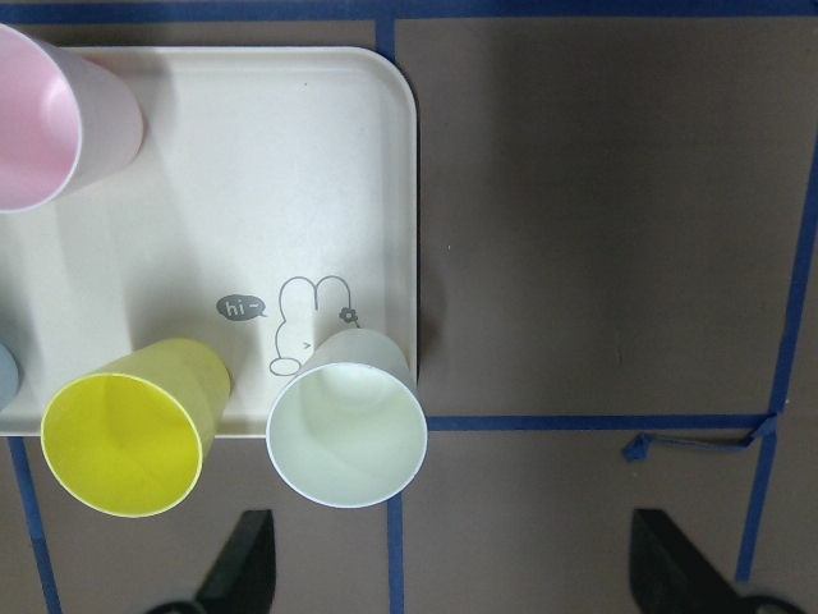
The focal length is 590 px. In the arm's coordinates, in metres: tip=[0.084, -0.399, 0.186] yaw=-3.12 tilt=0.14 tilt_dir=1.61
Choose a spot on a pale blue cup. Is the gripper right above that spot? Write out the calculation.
Pale blue cup: pixel (9, 376)
Going straight down, the gripper lands at: (433, 321)
Offset right in the image ≈ -0.250 m
Offset up in the image ≈ -0.023 m
Image right, in the arm's axes = (cos(yaw), sin(yaw)) = (cos(-3.12), sin(-3.12)) = (-1.000, -0.022)
Image up, in the arm's axes = (-sin(yaw), cos(yaw)) = (0.022, -1.000)
Move = offset right · image right + offset up · image up = -0.250 · (-1.000, -0.022) + (-0.023) · (0.022, -1.000) = (0.249, 0.028) m
New position = tip + move = (0.084, -0.399) + (0.249, 0.028) = (0.333, -0.371) m
Distance to move = √(0.249² + 0.028²) = 0.251 m
Lined up (within 0.02 m)? 0.251 ≥ 0.02, so no
